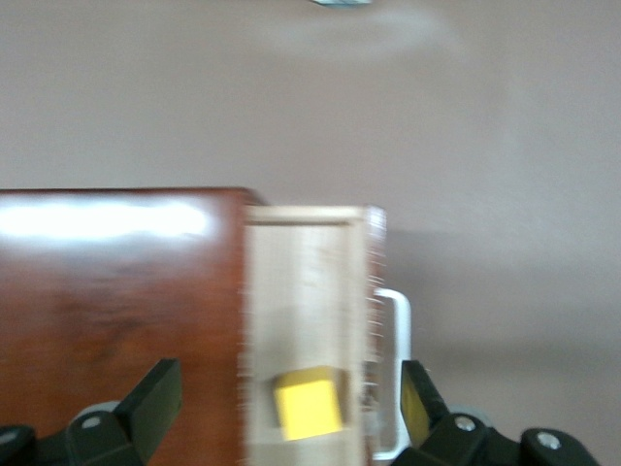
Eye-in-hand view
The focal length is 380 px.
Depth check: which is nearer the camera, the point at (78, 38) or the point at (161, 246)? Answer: The point at (161, 246).
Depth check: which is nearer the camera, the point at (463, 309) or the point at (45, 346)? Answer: The point at (45, 346).
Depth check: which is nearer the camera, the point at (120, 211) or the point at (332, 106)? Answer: The point at (120, 211).
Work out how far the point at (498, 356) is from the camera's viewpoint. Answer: 20.4 inches.
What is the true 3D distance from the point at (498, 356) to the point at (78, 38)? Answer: roughly 30.0 inches
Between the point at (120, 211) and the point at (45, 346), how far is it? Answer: ~5.2 inches
